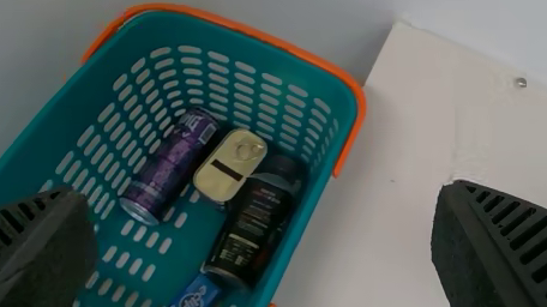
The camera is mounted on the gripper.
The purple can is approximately 5.0 cm in width.
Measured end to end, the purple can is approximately 15.8 cm.
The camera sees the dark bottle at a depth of 54.2 cm.
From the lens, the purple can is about 56.5 cm away.
